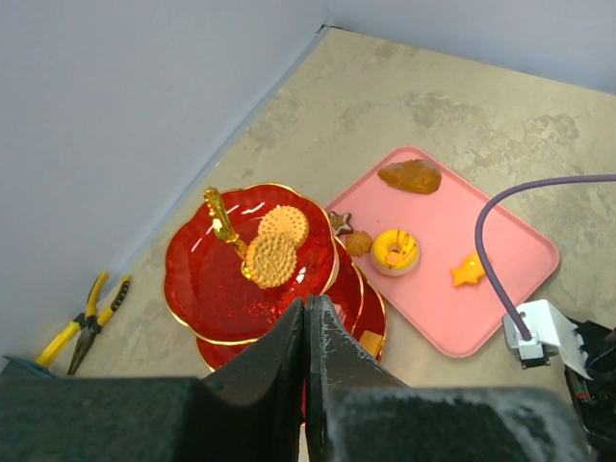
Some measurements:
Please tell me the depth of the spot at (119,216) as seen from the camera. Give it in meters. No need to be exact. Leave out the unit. 0.69
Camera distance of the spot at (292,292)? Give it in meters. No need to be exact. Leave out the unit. 0.37
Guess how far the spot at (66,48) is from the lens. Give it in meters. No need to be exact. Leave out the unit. 0.54
